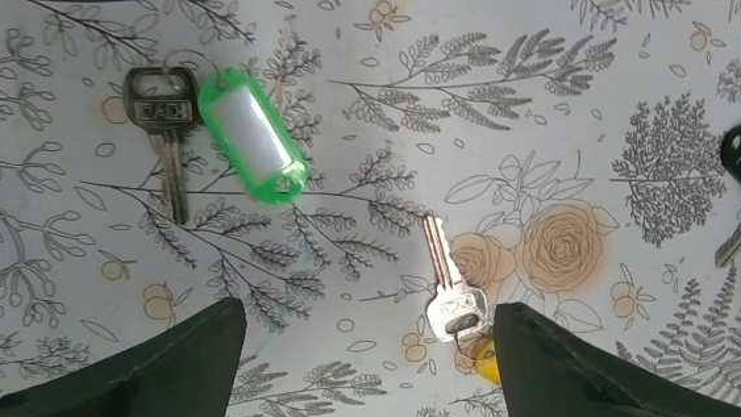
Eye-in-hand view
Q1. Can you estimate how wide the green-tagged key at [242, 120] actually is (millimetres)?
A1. 22mm

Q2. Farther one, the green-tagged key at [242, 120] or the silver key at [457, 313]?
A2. the silver key

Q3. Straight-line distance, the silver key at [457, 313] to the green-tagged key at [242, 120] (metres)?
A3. 0.110m

